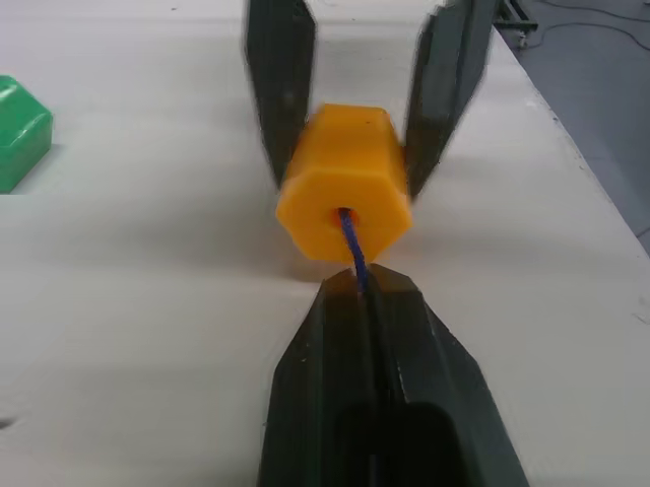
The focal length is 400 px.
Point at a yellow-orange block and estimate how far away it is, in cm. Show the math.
Location: (346, 164)
Opposite edges: (283, 183), (406, 183)
Size in pixels = 406 - 283 = 123 px
Actual size ≈ 2.9 cm
Depth = focal length · actual size / size in pixels = 400 · 2.9 / 123 = 9.4 cm
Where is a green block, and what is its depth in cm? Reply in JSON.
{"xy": [25, 121], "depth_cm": 13.3}
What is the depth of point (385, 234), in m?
0.097
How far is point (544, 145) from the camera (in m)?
0.157
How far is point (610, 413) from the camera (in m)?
0.088
